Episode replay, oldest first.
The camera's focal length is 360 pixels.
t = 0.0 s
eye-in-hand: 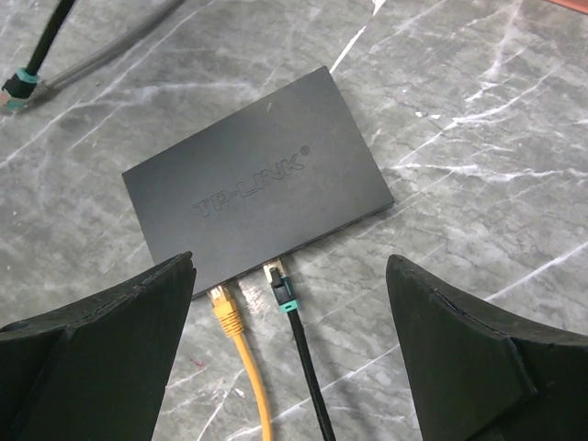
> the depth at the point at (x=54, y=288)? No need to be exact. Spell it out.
eleven inches
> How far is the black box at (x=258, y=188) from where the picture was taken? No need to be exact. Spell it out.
nine inches
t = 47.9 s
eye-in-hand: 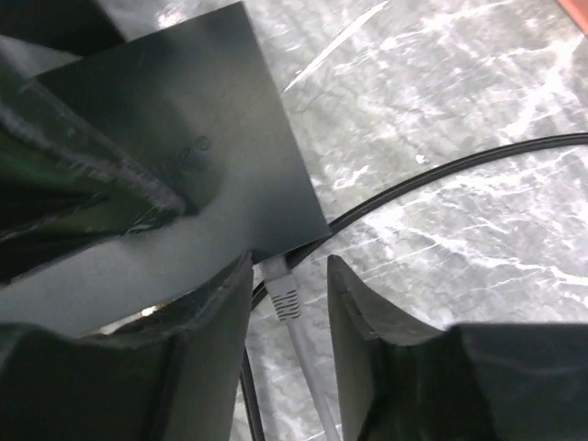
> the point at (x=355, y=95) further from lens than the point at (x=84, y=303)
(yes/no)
yes
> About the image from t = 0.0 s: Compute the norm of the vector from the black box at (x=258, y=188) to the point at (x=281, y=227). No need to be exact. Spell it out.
one inch
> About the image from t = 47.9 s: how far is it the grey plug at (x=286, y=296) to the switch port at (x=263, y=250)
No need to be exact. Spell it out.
one inch
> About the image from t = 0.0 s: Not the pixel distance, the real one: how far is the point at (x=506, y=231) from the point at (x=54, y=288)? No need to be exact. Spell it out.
thirteen inches
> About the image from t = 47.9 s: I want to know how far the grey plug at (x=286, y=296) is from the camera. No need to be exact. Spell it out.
six inches
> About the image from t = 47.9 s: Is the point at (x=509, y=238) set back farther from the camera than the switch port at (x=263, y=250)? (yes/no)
yes
